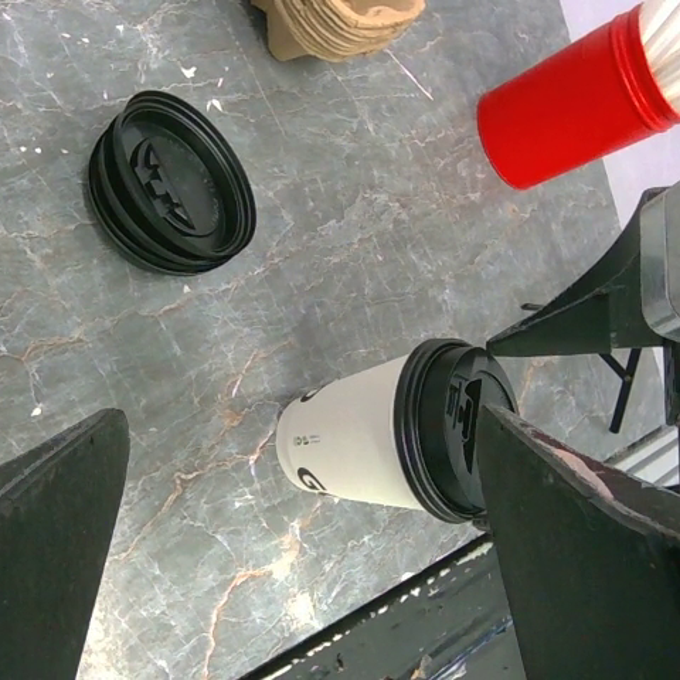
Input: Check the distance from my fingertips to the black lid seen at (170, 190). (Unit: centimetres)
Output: The black lid seen at (170, 190) is 20.2 centimetres away.
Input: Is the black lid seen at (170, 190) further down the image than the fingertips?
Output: No.
